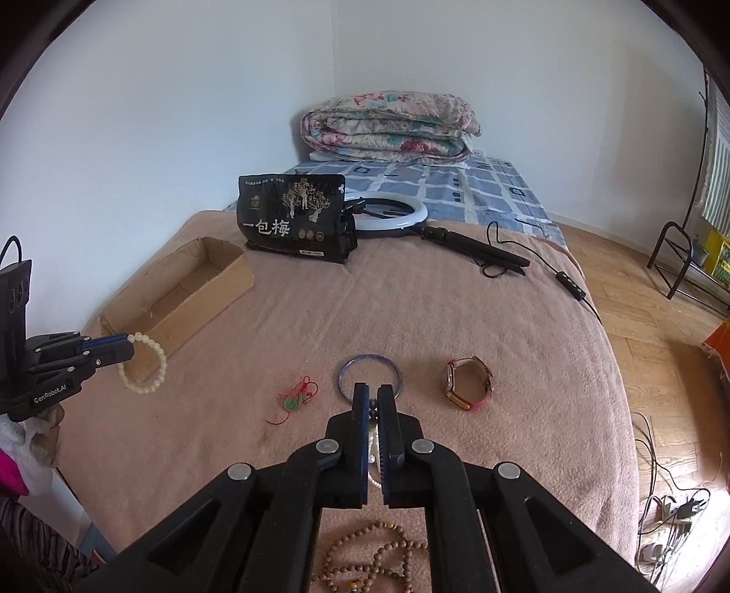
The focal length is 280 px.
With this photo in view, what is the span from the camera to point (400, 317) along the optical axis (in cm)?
37.5

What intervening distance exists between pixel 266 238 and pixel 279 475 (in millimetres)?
495

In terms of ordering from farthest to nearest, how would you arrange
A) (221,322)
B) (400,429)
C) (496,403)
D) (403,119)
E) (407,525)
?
(403,119), (221,322), (496,403), (407,525), (400,429)

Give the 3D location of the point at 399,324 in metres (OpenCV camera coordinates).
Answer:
(0.043, 0.010, 0.365)

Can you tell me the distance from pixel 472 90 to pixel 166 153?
143.6cm

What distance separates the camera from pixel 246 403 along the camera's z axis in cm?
28.5

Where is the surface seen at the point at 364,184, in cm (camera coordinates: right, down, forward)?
(-0.7, -42.6, 83.0)

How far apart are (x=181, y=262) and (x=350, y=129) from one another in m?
0.911

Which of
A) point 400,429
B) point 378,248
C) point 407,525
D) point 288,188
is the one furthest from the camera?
point 378,248

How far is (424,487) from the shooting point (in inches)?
2.59

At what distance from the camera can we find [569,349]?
31.7 cm

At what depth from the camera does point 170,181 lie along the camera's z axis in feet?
1.804

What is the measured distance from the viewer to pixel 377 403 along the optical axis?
0.370 ft

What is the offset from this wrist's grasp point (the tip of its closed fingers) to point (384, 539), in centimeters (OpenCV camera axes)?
(1.4, 15.4, 5.5)

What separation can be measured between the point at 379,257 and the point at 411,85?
1.327m

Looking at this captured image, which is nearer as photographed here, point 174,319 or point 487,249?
point 174,319

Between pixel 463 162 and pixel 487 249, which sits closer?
pixel 487 249

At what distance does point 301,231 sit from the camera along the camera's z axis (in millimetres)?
465

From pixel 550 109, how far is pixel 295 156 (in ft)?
4.515

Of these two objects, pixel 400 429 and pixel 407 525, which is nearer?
pixel 400 429

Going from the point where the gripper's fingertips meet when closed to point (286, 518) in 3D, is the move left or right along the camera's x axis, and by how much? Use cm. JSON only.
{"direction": "left", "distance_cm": 1.9}

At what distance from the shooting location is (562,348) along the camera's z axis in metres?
0.318

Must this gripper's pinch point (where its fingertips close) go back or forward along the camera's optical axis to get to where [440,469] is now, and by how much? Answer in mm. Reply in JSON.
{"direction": "back", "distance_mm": 62}

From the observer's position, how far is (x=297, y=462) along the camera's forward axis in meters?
0.069

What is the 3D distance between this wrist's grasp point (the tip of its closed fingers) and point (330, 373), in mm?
191

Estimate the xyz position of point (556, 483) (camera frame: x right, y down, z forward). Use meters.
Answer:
(0.192, 0.169, 0.199)

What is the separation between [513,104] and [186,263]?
5.352 feet
